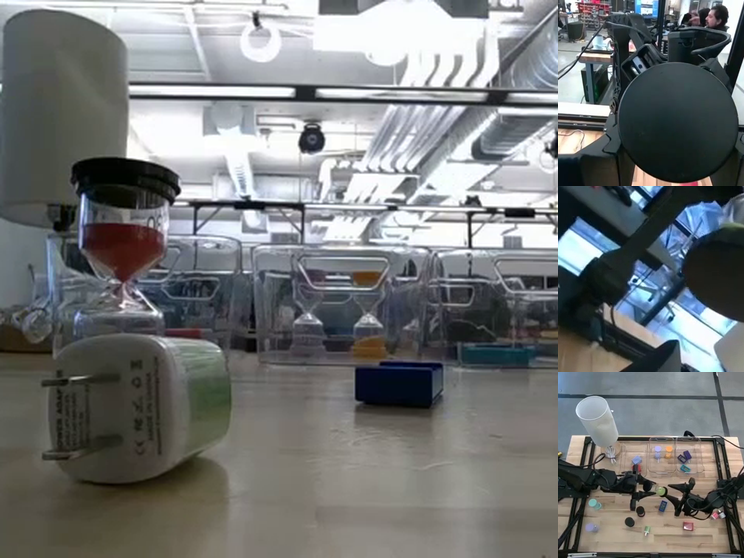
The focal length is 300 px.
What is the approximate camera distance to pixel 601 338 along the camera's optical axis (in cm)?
65.3

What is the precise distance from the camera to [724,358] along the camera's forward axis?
1.802ft

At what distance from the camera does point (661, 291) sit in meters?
3.16

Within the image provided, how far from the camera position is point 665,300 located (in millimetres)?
2889

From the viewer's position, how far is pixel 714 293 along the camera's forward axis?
10.8 cm

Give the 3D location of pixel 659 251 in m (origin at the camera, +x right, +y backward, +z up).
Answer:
(0.033, -1.045, 0.091)

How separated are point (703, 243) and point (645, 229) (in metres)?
0.50

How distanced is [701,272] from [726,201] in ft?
0.42

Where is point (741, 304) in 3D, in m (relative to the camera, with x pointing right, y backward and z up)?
(0.032, -0.105, -0.009)

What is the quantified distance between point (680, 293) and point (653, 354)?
2.75 metres

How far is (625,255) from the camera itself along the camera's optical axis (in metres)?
0.60

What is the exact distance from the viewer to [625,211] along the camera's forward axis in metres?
1.15

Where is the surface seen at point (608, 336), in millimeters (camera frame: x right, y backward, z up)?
(-86, -685, -126)

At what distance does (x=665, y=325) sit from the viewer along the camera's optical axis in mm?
3224

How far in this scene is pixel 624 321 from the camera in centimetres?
82.4

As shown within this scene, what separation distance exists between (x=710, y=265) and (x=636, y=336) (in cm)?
71.7
